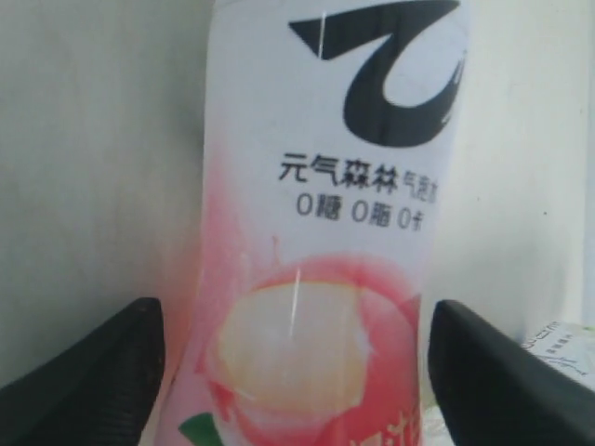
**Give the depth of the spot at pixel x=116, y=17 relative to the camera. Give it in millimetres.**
That's 118 millimetres.

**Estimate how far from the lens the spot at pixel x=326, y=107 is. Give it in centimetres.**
About 9.0 centimetres from the camera.

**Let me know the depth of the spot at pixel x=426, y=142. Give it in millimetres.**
Roughly 94 millimetres.

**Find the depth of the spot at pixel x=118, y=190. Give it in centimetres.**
Looks like 11.8 centimetres.

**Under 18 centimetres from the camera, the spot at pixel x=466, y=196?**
No

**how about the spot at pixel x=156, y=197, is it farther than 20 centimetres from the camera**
No

